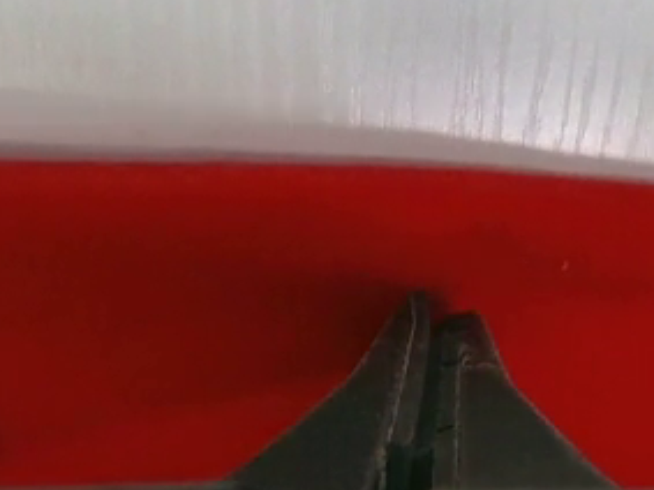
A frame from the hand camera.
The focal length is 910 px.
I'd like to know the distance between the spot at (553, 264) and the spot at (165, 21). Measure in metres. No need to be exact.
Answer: 0.07 metres.
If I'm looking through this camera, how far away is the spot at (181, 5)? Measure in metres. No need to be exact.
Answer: 0.13 metres.
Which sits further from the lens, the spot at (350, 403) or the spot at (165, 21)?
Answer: The spot at (165, 21).
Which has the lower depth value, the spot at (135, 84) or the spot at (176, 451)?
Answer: The spot at (135, 84).
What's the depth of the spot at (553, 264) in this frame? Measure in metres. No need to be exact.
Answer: 0.15 metres.
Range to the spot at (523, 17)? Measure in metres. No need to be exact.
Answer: 0.13 metres.
